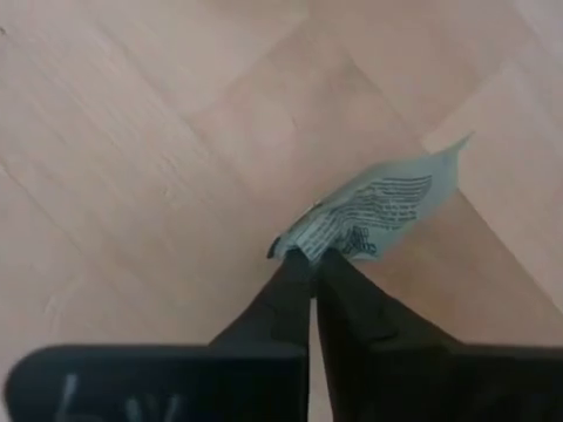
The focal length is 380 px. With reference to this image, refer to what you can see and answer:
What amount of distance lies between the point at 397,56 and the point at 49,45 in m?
0.09

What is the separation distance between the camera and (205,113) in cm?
9.5

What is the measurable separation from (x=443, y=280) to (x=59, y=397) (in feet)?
0.31

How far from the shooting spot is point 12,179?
9.1cm

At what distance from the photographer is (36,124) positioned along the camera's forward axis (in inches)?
3.58

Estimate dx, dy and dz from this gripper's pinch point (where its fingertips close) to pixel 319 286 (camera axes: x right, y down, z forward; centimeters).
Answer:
(0.1, -0.1, -2.2)

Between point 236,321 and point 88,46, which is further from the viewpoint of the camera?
point 88,46

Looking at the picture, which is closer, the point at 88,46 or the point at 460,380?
the point at 460,380

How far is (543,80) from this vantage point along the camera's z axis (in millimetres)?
103

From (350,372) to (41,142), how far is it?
0.287ft

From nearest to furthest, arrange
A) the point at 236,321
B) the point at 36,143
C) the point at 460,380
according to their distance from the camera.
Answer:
1. the point at 460,380
2. the point at 236,321
3. the point at 36,143

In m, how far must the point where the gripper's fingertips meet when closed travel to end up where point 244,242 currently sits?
0.02

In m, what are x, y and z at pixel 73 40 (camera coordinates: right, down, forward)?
(-0.051, -0.042, 0.091)

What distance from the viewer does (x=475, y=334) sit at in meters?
0.10

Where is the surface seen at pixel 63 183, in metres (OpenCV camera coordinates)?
(-0.054, -0.007, 0.092)

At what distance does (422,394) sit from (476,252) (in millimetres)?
72

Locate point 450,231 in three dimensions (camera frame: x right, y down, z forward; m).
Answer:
(0.045, 0.005, 0.102)

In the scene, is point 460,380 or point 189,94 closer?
point 460,380

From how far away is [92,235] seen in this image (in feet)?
0.31

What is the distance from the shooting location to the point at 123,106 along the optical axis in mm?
93

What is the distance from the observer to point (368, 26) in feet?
0.32

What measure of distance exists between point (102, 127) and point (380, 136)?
0.230ft

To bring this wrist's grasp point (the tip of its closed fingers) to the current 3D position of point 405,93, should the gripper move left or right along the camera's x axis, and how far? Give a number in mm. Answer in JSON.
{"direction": "right", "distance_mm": 25}

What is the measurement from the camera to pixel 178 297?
0.10 metres

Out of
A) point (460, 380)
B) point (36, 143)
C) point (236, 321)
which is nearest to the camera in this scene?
point (460, 380)
